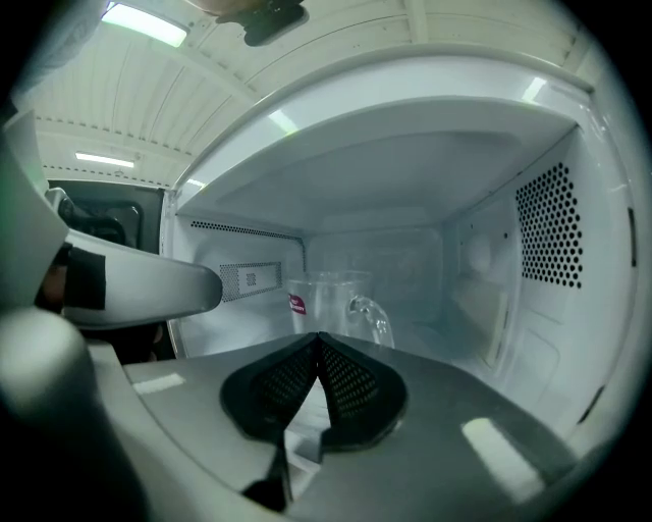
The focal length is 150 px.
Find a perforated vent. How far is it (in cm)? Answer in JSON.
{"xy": [229, 272], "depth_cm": 20.3}
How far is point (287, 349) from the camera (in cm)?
8.2
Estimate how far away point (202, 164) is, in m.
0.086
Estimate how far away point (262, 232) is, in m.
0.233
